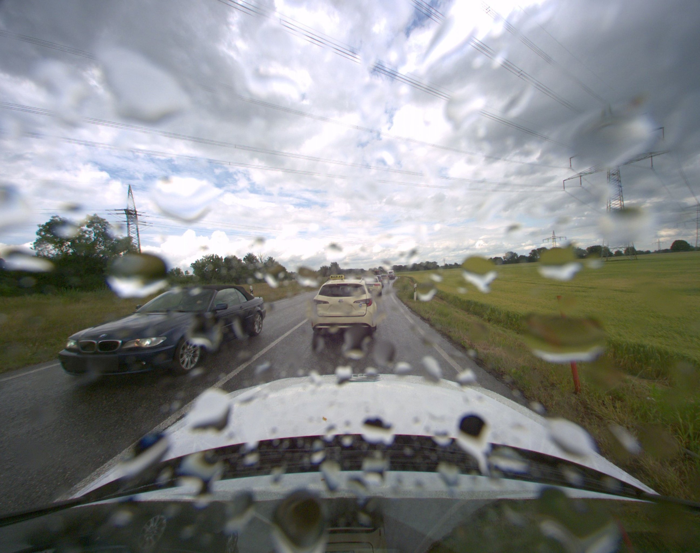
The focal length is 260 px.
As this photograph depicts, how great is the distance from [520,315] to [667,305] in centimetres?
767

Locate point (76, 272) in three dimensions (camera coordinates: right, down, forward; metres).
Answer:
(-44.40, -0.35, 41.76)

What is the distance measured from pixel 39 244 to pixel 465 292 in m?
59.0

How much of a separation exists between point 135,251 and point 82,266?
363 inches

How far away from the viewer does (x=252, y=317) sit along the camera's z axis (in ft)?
21.6

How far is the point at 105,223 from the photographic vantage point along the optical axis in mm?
43475

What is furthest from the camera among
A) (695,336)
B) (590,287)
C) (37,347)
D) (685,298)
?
(590,287)

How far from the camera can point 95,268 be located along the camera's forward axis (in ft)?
133

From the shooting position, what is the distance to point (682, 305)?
39.0 ft

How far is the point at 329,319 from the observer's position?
6.27 m

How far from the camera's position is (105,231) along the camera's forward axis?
43.4 m

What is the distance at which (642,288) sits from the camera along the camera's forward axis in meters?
19.8

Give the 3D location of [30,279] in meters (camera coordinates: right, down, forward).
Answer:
(-47.88, 0.73, 38.69)

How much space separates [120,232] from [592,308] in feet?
204

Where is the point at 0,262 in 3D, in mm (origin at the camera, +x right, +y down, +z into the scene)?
(-47692, -1691, 35294)

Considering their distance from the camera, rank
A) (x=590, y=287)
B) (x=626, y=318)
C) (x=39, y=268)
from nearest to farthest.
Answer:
(x=626, y=318)
(x=590, y=287)
(x=39, y=268)

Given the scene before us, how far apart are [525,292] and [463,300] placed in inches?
280

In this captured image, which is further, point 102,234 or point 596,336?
point 102,234

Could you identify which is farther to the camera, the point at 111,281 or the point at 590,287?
the point at 111,281

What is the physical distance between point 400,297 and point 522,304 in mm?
6706

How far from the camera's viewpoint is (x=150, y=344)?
4446mm

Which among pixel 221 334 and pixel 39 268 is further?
pixel 39 268

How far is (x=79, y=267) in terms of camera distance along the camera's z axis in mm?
39444
